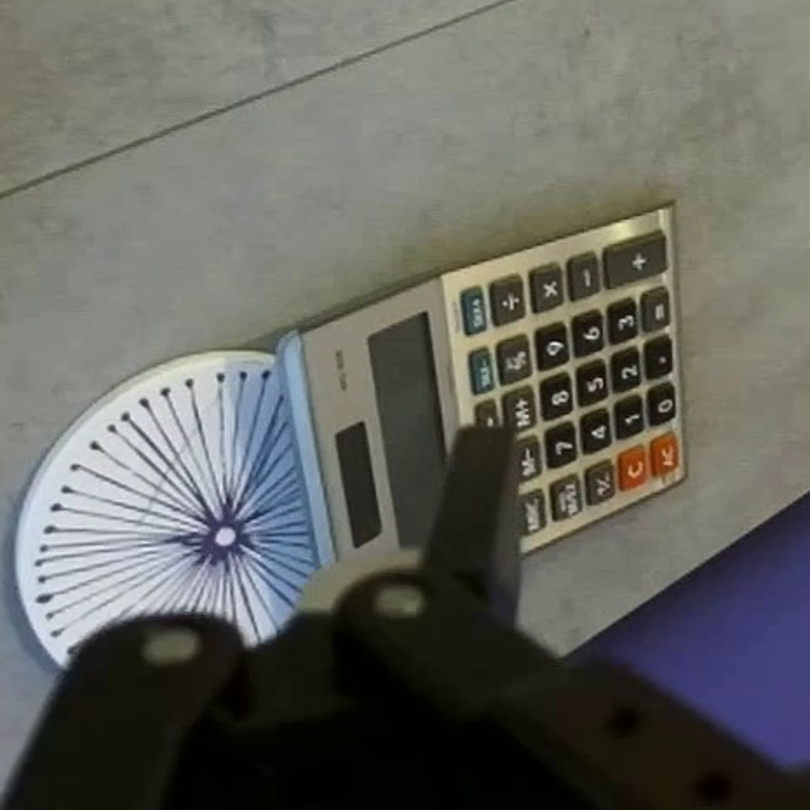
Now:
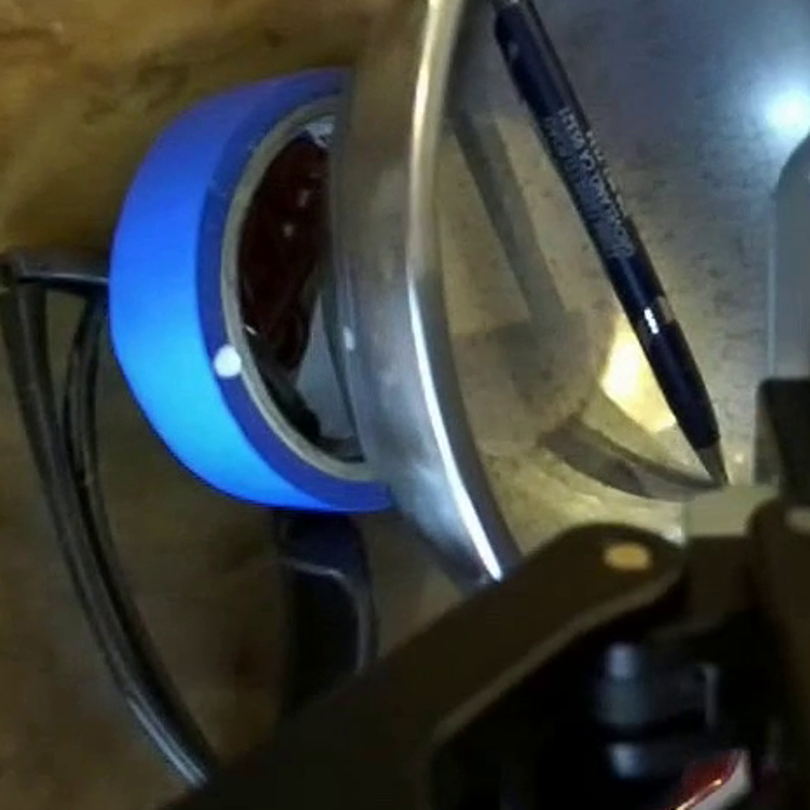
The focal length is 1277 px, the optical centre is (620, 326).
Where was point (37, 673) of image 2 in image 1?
out of view
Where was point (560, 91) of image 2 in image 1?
out of view
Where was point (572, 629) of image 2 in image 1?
on the gripper
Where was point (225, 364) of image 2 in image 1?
out of view
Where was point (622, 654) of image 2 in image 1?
on the gripper
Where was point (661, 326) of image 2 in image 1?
out of view
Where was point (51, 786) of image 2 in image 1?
out of view
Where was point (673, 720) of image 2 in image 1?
on the gripper
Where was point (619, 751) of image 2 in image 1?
on the gripper
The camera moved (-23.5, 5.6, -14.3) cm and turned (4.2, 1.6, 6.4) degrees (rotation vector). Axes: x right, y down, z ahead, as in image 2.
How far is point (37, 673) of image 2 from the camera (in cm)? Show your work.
Match in image 1: out of view, so can't triangulate
Estimated depth ≈ 28.0 cm
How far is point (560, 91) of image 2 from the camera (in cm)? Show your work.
Match in image 1: out of view, so can't triangulate
Estimated depth ≈ 29.0 cm
